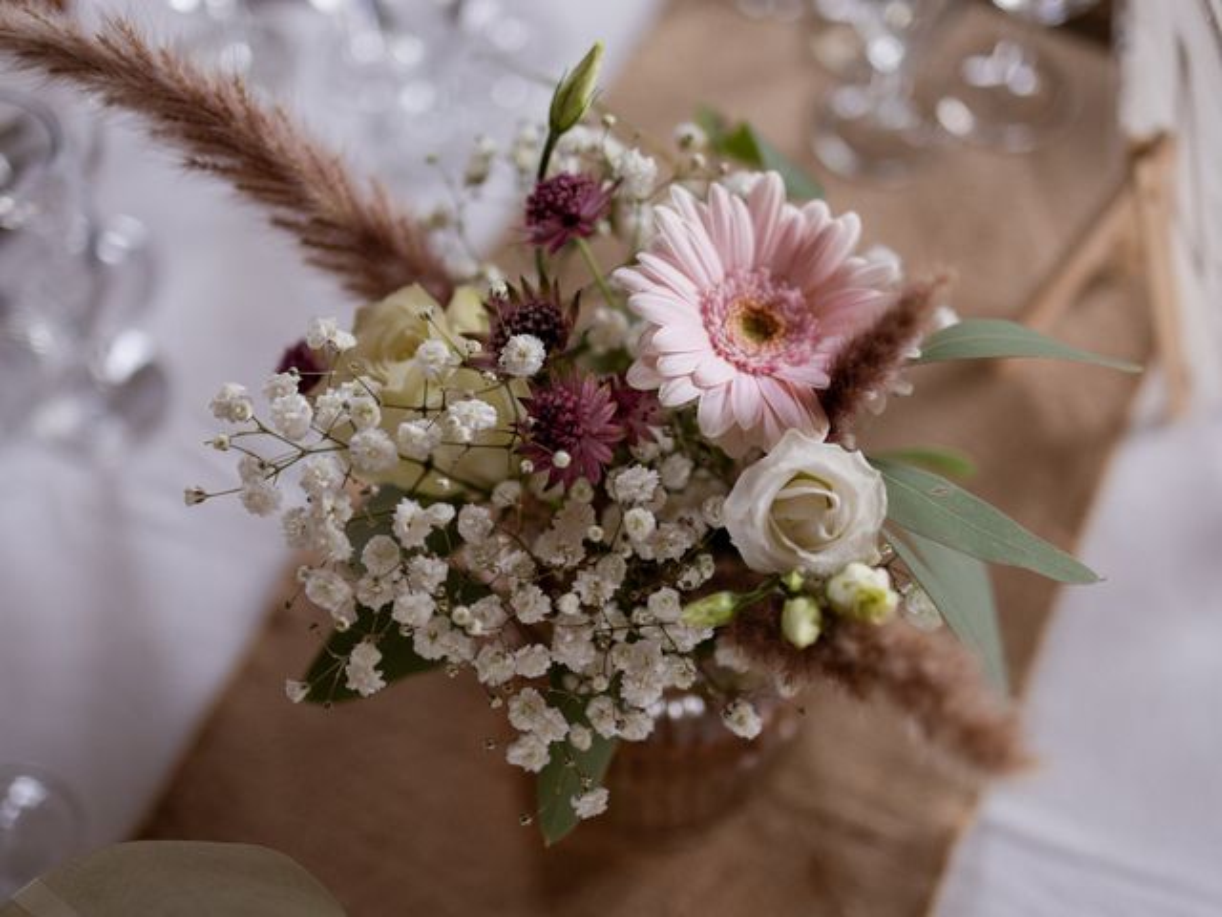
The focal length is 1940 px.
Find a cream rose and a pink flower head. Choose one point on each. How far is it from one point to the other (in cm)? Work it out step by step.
Cream rose: pixel (413, 386), depth: about 61.6 cm
Pink flower head: pixel (749, 310), depth: about 61.6 cm
Offset across the image: about 10.9 cm
Depth offset = 61.6 - 61.6 = 0.0 cm
Straight-line distance = sqrt(offset across the image^2 + depth offset^2) = sqrt(10.9^2 + 0.0^2) = 10.9 cm
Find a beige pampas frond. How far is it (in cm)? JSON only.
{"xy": [898, 681], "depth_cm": 54.7}
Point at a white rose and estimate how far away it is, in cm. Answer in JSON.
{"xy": [806, 509], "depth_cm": 58.5}
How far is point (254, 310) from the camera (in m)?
0.973
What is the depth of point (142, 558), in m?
0.908
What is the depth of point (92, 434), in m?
0.935
